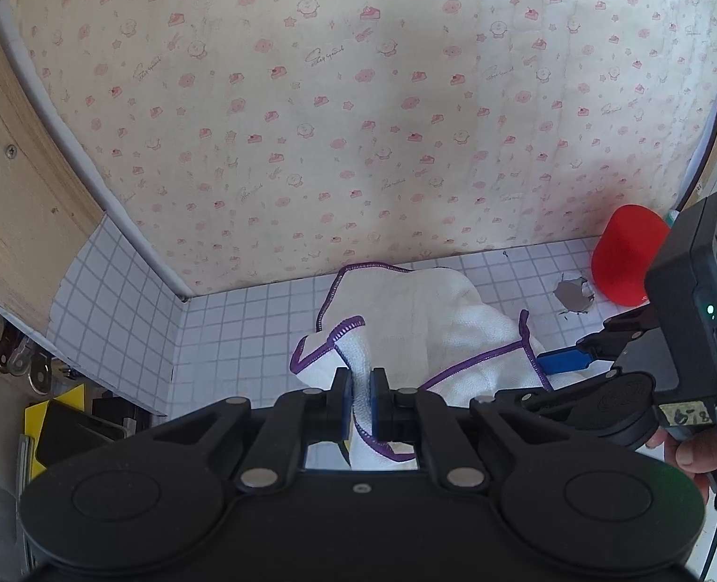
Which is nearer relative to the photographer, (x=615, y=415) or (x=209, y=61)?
(x=615, y=415)

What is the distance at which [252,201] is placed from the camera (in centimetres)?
26.8

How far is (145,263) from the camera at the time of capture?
0.989 feet

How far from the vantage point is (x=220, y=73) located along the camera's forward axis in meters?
0.171

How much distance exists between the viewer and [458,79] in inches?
7.51

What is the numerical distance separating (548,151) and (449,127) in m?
0.091

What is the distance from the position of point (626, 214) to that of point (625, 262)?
1.82 inches

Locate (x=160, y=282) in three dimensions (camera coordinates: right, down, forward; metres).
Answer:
(-0.207, -0.009, 0.325)

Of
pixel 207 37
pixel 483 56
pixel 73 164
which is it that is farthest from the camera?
pixel 73 164

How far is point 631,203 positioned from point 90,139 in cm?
50.4

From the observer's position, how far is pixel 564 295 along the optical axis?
30.0 cm

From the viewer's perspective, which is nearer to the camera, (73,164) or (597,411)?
(597,411)

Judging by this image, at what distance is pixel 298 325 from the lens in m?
0.328

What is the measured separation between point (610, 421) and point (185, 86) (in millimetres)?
292

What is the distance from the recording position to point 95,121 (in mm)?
176

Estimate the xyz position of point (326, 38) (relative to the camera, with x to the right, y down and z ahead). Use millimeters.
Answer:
(-19, -144, 162)

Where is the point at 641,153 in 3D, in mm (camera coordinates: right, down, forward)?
(266, -130, 229)

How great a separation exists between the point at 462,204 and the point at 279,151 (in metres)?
0.162

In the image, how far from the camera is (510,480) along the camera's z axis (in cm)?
5.6

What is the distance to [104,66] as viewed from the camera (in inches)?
5.69

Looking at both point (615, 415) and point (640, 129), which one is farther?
point (640, 129)

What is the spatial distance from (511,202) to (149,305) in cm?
35.7

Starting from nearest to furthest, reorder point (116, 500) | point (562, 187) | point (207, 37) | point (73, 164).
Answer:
1. point (116, 500)
2. point (207, 37)
3. point (73, 164)
4. point (562, 187)
